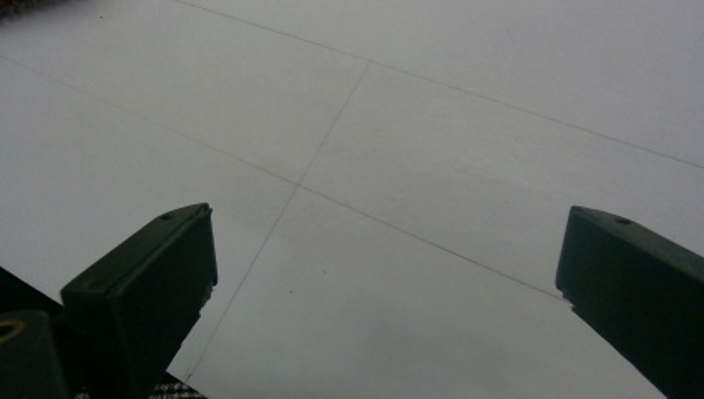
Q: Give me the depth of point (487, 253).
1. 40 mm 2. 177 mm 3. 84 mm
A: 2
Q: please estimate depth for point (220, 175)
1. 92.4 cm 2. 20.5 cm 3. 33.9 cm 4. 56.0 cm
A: 2
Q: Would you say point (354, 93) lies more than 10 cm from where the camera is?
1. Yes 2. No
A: 1
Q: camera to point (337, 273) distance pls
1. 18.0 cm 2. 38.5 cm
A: 1
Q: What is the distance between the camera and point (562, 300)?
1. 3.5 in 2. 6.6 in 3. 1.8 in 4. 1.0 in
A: 2
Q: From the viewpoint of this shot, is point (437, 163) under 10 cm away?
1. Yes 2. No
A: 2
